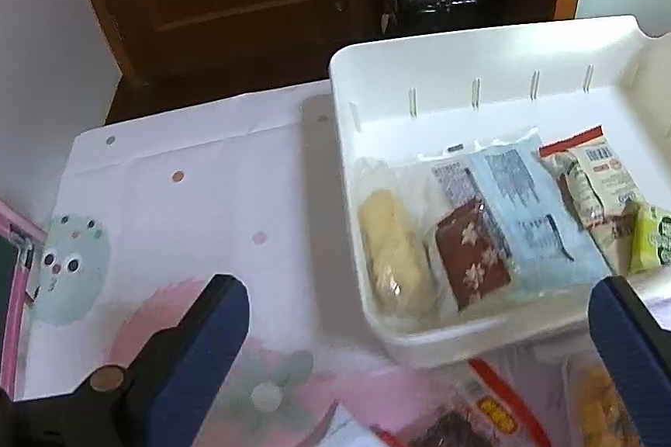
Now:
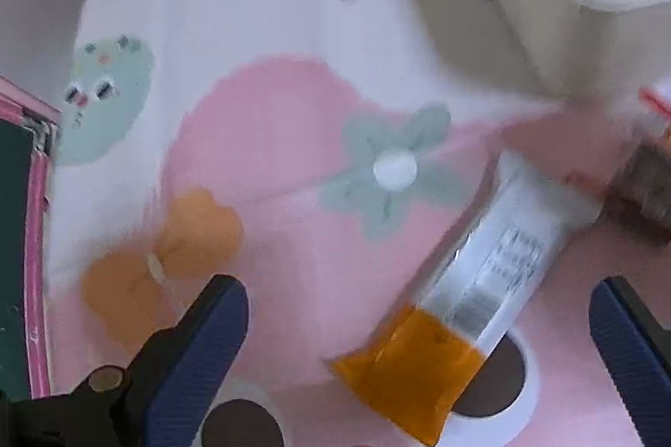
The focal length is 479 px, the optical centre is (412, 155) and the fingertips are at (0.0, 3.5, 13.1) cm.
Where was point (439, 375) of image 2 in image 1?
out of view
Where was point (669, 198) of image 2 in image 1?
out of view
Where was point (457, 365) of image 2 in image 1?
out of view
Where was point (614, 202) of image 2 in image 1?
out of view
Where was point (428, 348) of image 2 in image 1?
out of view
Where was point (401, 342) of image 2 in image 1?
out of view
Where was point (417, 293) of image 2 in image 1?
out of view
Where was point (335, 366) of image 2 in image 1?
out of view
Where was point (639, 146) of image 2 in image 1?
[450, 412]
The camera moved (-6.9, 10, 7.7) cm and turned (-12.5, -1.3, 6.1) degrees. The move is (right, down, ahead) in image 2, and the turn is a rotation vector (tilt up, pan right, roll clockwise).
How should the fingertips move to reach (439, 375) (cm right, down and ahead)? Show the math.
In image 1: out of view, so can't triangulate
Estimated depth ≈ 17.2 cm
Right of the camera ≈ 1.0 cm
Down from the camera ≈ 8.6 cm
Offset = (right, down, depth) - fingertips = (1.0, 8.6, 17.2) - (0.0, 3.5, 13.1) = (1.0, 5.1, 4.1) cm
If I closed now, would that point be between the fingertips? no
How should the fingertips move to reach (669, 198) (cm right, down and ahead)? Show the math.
In image 1: out of view, so can't triangulate
Estimated depth ≈ 19.1 cm
Right of the camera ≈ 11.4 cm
Down from the camera ≈ 1.9 cm
Offset = (right, down, depth) - fingertips = (11.4, 1.9, 19.1) - (0.0, 3.5, 13.1) = (11.4, -1.6, 6.0) cm
If I closed now, would that point be between the fingertips? no
